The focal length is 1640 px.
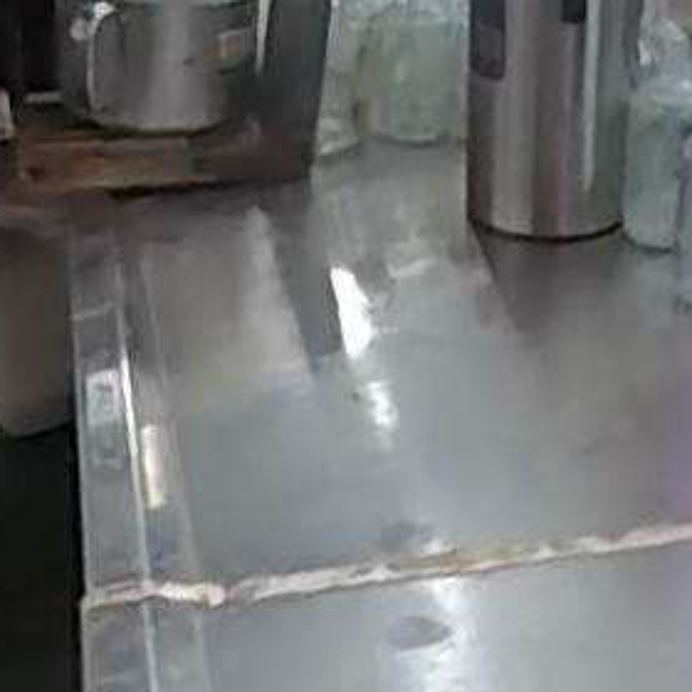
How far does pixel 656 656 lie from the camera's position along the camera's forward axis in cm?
62.8

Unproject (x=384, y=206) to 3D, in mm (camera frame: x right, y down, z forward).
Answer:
(26, -97, 1145)

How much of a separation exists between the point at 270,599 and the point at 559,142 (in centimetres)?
41.9

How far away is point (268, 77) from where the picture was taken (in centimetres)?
110.6

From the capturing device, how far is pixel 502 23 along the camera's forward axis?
0.991 meters

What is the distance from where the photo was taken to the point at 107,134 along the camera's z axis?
1.094 metres

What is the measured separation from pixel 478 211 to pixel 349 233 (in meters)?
0.130

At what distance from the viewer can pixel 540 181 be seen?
1.001 m

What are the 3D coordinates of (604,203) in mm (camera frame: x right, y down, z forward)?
(159, -87, 1002)

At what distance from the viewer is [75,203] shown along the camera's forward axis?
1.103 metres

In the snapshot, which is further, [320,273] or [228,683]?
[320,273]

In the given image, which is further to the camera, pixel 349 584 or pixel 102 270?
pixel 102 270

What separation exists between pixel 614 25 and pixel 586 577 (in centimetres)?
40.1

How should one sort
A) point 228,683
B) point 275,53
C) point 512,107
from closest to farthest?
point 228,683, point 512,107, point 275,53

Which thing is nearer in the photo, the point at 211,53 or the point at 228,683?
the point at 228,683

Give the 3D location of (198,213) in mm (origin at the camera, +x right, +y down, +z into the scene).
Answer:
(-94, -86, 1069)

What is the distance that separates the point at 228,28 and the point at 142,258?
0.176 meters

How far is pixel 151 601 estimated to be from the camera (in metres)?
0.666

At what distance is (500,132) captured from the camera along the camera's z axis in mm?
1013

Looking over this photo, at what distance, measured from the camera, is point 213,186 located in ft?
3.637

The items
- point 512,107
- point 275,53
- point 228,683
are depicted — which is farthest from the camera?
point 275,53

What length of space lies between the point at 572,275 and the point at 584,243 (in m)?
0.021
